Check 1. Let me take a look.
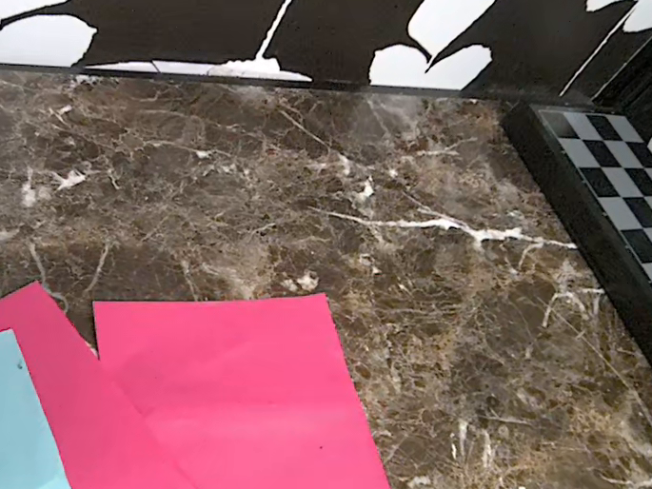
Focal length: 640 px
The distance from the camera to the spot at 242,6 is 491 millimetres.
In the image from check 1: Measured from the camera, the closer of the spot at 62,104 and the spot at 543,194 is the spot at 62,104.
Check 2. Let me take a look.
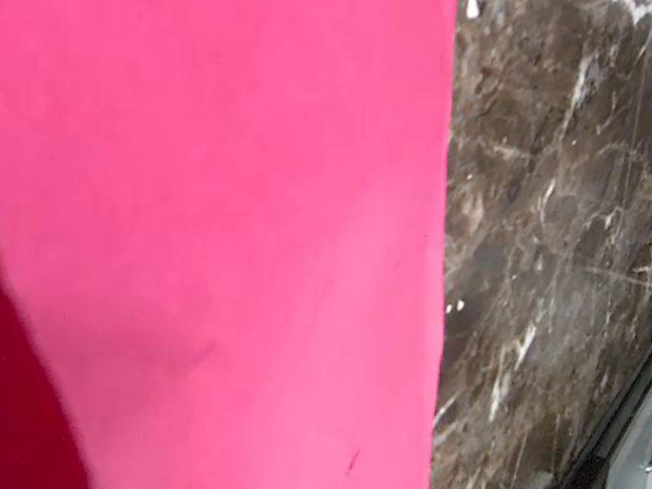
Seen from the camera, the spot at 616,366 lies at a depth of 413 millimetres.
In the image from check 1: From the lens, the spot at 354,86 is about 598 millimetres away.
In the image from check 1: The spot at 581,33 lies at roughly 706 millimetres from the camera.
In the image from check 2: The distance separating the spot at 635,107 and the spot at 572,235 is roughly 80 millimetres.
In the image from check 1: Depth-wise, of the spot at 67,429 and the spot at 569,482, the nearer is the spot at 67,429.
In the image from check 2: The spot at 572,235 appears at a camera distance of 286 millimetres.
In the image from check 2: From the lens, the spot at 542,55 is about 221 millimetres away.
